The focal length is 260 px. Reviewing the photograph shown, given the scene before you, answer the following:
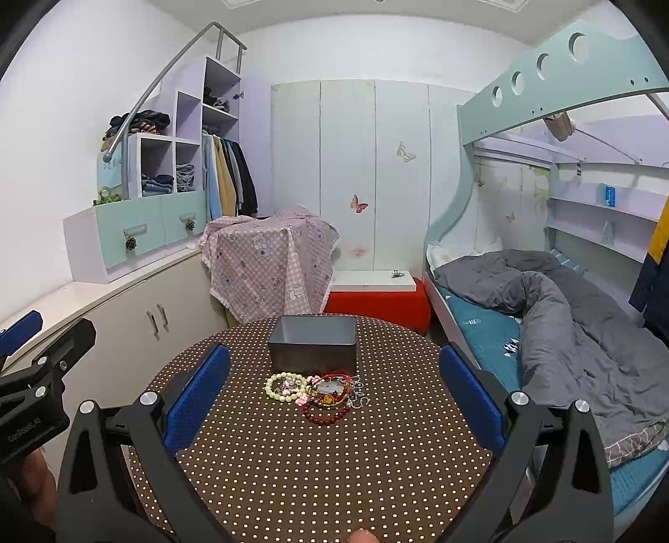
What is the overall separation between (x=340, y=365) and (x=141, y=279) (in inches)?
32.60

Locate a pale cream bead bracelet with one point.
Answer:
(284, 386)

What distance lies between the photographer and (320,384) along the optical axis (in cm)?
38.1

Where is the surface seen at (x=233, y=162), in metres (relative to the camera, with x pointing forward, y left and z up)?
(1.465, 0.646, 0.709)

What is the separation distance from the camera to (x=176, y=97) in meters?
0.90

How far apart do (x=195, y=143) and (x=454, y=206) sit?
174.3cm

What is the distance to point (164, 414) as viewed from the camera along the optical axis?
0.191ft

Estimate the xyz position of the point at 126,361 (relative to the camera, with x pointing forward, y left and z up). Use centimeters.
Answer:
(65.2, 73.0, -31.6)

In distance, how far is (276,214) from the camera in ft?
5.93

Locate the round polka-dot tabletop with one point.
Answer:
(334, 460)

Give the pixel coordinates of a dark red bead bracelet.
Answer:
(326, 413)

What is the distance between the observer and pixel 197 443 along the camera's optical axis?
25.5 cm

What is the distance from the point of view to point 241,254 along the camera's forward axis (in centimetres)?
121.8

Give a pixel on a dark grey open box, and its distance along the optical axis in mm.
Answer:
(313, 346), 390 mm

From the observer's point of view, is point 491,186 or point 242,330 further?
point 491,186

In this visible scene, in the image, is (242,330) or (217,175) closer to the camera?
(242,330)

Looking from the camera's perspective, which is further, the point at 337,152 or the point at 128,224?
the point at 337,152

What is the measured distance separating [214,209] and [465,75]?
204.6cm

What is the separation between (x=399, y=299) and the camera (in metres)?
1.60

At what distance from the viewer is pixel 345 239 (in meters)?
1.89

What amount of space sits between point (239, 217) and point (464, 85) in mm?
1895
